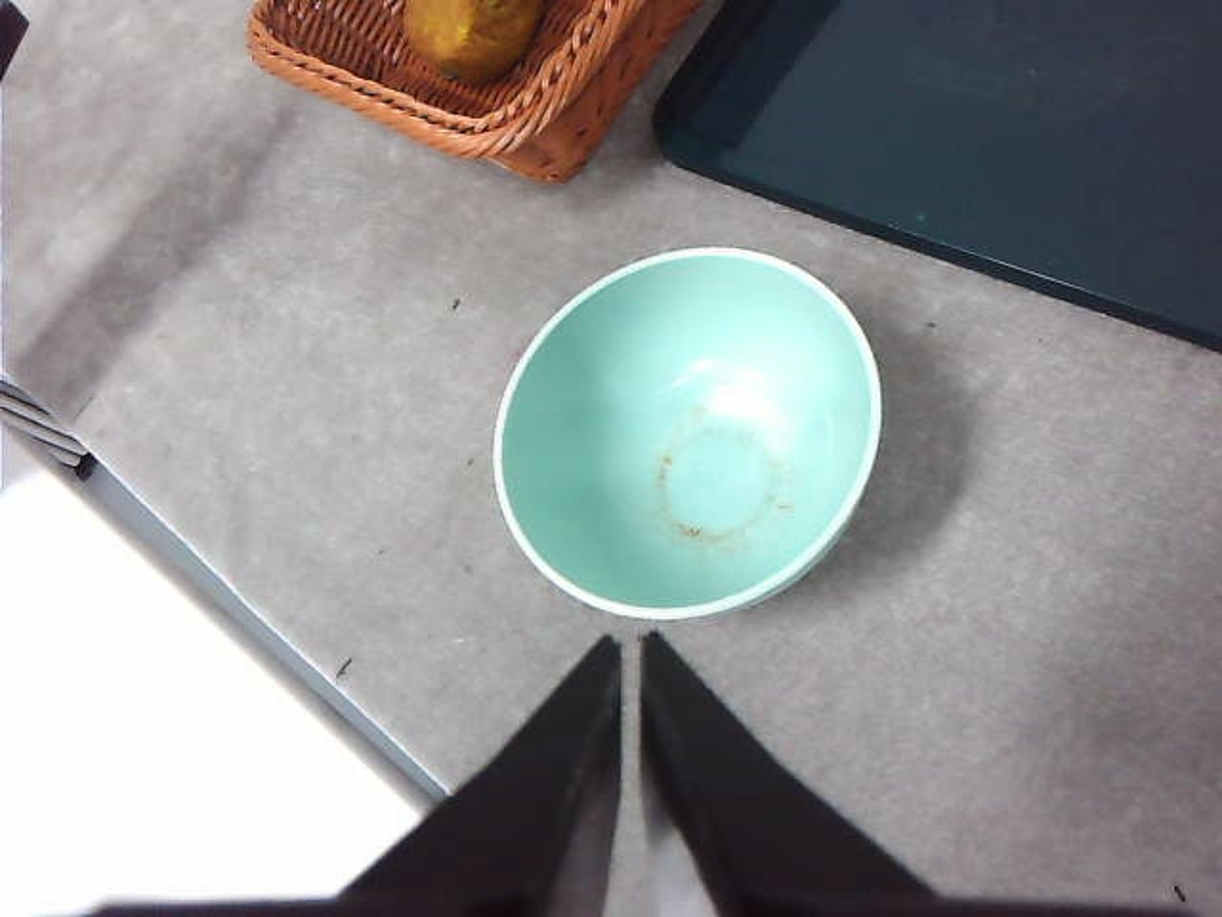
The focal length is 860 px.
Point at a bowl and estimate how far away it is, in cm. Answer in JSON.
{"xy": [686, 430], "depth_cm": 31.6}
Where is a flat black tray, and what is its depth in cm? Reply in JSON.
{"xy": [995, 134], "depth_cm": 31.4}
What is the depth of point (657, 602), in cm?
25.7
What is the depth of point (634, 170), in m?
0.37
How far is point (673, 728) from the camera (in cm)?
9.2
